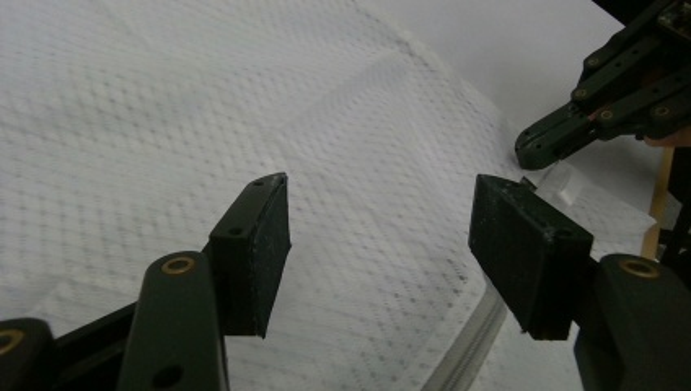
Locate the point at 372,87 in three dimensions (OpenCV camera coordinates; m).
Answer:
(0.017, -0.068, 0.223)

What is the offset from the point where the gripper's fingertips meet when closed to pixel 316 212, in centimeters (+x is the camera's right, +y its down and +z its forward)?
(-2.4, 0.1, 6.0)

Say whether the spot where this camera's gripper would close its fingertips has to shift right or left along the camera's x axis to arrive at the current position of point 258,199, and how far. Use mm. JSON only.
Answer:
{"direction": "left", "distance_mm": 32}

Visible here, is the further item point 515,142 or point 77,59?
point 515,142

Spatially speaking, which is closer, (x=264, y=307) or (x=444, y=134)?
(x=264, y=307)

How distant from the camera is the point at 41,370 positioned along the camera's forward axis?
52mm

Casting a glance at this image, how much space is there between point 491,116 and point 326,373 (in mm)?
195

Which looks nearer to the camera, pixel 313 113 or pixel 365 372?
pixel 365 372

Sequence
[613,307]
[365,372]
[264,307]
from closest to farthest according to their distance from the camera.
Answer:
[613,307] < [264,307] < [365,372]

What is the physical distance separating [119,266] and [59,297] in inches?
0.80

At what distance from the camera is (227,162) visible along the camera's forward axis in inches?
6.68

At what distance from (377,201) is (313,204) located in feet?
0.113

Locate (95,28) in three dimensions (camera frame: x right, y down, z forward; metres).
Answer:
(-0.128, -0.086, 0.179)

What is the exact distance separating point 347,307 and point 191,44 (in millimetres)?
162

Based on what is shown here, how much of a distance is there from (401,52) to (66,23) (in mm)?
193

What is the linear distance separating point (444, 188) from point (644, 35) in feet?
0.461

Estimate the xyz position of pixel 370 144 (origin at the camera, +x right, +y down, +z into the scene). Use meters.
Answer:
(0.014, -0.030, 0.203)

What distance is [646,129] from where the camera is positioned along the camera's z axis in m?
0.187

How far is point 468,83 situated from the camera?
0.253 meters

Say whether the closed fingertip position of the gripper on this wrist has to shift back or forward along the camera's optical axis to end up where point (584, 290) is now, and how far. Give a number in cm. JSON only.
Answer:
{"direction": "back", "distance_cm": 4.0}

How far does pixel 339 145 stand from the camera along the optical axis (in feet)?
0.643

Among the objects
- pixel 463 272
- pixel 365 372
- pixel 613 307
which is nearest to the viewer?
pixel 613 307

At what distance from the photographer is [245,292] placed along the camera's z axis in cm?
7.6

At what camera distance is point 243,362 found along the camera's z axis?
13.4 cm

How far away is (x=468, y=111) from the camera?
0.785ft

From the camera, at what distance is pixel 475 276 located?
0.602 feet

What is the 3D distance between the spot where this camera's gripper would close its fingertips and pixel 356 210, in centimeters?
6.8
